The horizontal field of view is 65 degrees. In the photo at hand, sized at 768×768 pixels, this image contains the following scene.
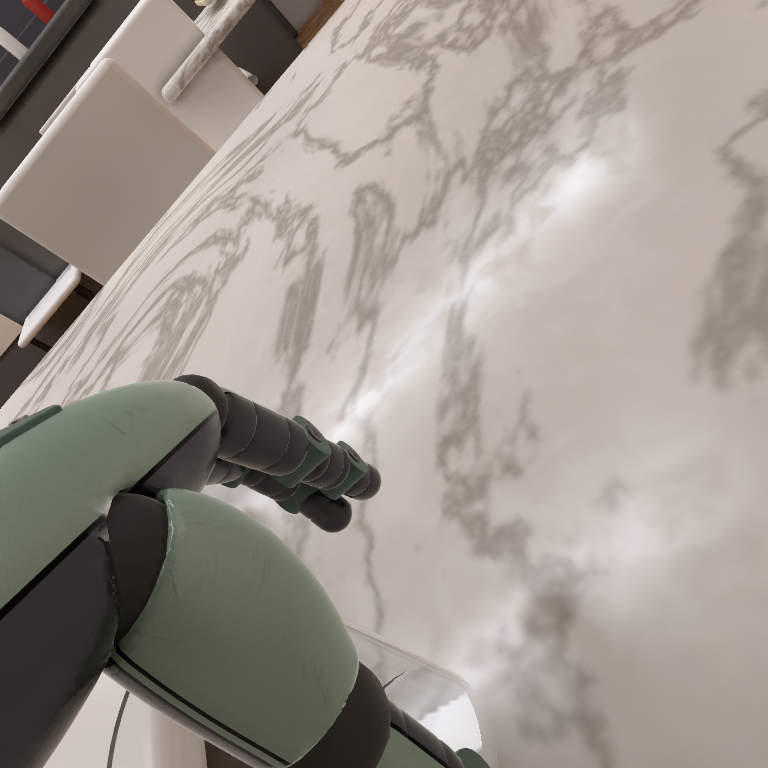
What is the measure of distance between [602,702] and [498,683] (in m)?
0.034

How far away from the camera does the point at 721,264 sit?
0.216 meters

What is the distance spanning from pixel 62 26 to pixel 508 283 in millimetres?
3077

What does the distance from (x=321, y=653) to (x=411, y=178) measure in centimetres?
37.5

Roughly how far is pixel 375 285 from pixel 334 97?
34.2 centimetres

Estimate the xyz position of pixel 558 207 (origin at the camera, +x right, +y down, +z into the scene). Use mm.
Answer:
(84, -85, 292)

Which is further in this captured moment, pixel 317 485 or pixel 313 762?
pixel 317 485

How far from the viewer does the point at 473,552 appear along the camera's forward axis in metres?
0.222

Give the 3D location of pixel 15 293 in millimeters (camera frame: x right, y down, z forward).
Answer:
(-1860, -457, 3057)

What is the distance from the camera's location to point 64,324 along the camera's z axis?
126.58 inches

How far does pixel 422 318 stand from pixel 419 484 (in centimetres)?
9.8

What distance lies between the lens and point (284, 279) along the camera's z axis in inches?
18.25

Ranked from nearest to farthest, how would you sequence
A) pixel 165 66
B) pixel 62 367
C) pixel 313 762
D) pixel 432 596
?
1. pixel 313 762
2. pixel 432 596
3. pixel 62 367
4. pixel 165 66

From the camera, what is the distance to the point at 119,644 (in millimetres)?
70

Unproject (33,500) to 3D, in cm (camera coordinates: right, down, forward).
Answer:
(-3.8, 1.3, 6.5)

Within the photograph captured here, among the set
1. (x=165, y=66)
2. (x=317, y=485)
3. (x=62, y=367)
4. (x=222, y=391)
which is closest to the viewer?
(x=222, y=391)

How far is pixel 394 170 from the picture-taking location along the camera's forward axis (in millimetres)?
434

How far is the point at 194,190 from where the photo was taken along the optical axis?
813mm

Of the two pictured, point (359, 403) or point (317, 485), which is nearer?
point (317, 485)

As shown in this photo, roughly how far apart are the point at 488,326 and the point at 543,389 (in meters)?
0.052

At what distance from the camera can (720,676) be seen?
154 millimetres

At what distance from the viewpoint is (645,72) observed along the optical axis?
301 mm

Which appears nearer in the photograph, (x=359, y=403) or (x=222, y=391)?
(x=222, y=391)
